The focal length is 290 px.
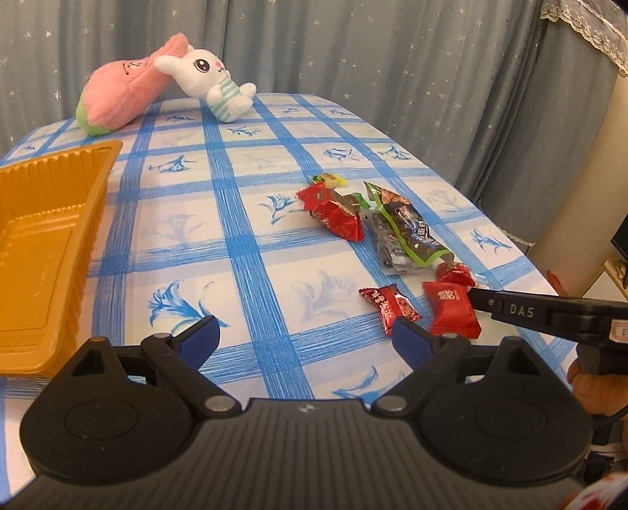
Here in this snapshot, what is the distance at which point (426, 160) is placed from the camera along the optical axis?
1113 mm

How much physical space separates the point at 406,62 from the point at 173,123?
32.05 inches

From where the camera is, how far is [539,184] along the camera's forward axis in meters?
0.933

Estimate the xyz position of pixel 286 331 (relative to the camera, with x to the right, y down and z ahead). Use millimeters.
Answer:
(-20, 55, 207)

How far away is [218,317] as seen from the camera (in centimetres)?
20.5

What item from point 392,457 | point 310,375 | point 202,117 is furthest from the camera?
point 202,117

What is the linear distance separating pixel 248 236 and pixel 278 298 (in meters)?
0.078

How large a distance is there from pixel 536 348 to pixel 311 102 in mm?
680

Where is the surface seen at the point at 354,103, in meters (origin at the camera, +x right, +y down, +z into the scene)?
(0.130, -0.477, 0.832)

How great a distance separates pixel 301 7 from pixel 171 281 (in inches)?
30.72

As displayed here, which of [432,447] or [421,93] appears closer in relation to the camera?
[432,447]

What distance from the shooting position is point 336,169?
0.394 meters

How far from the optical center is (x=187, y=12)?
0.440 meters

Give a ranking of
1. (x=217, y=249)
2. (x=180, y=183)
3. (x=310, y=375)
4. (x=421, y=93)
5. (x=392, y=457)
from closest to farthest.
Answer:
(x=392, y=457), (x=310, y=375), (x=217, y=249), (x=180, y=183), (x=421, y=93)

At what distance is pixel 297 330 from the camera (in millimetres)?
209

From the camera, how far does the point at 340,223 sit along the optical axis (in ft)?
0.922

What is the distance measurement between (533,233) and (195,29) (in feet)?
4.891

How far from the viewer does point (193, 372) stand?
7.1 cm

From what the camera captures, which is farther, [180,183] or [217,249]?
[180,183]

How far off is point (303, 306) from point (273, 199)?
146 mm

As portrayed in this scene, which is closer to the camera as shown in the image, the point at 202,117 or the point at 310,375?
the point at 310,375

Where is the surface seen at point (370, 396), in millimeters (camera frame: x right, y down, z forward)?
(38, 94, 177)

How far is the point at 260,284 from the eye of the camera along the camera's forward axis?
234mm
